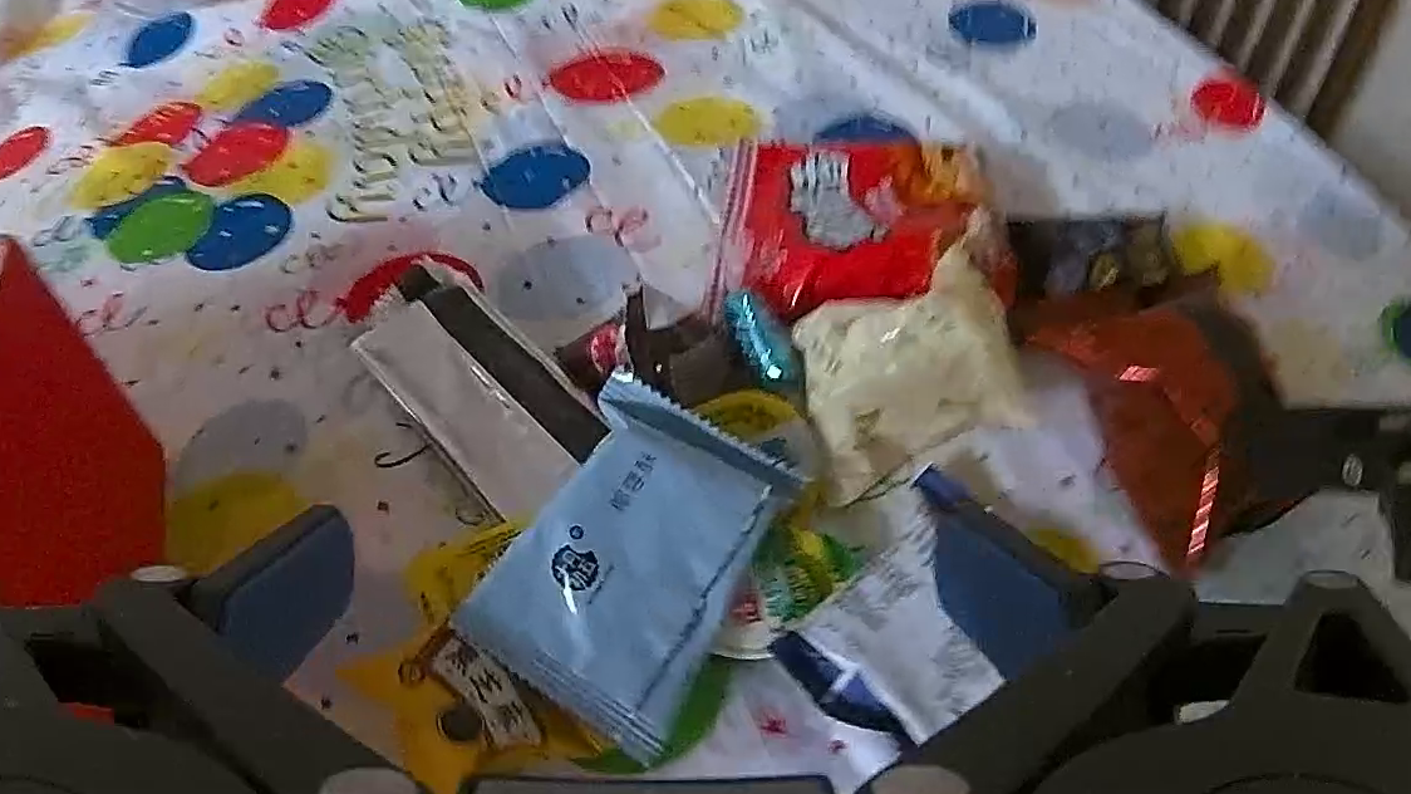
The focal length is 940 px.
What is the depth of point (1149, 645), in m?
0.07
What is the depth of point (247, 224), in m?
0.37
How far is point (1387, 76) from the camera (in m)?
0.79
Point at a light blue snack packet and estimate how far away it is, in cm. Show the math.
Location: (604, 607)
Endpoints: (547, 503), (722, 618)
Apparent size = sqrt((722 - 547)^2 + (618 - 503)^2) = 209 px
Actual size ≈ 5.3 cm
Depth = focal length * actual size / apparent size = 940 * 5.3 / 209 = 23.8 cm
